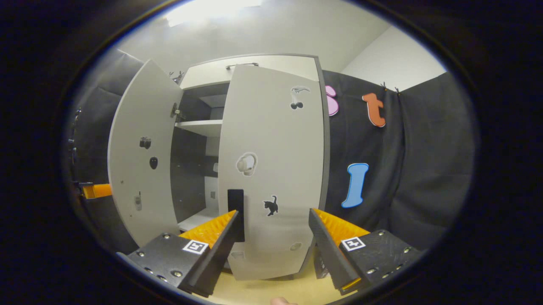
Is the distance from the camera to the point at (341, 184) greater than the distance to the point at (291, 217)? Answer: yes
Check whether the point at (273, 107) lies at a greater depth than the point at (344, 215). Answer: no
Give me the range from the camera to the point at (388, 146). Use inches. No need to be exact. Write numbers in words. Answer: twenty-six inches
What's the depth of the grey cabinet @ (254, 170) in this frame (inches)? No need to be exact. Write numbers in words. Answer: twelve inches
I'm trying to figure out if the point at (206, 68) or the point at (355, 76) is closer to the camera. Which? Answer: the point at (206, 68)
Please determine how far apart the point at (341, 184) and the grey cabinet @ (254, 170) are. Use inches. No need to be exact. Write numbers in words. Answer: twenty-four inches
